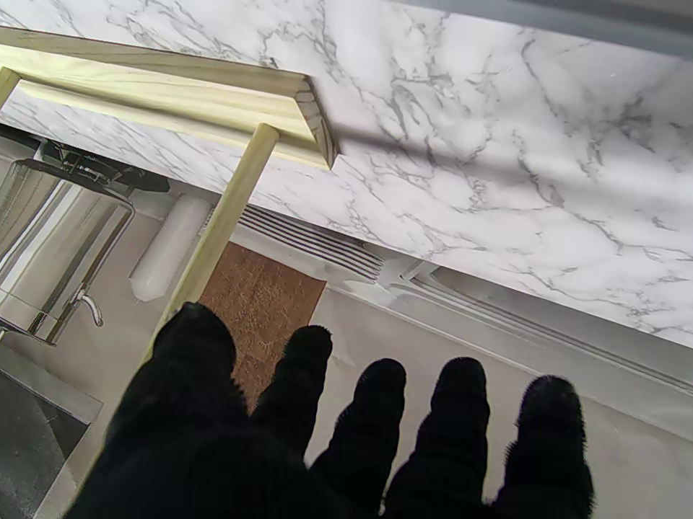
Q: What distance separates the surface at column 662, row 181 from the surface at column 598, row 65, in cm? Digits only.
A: 7.9
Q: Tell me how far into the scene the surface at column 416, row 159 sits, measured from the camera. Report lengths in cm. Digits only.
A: 25.2
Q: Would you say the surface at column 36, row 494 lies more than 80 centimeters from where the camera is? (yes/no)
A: No.
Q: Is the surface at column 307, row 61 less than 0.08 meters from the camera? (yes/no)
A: No.
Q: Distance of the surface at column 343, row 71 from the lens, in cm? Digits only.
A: 19.7
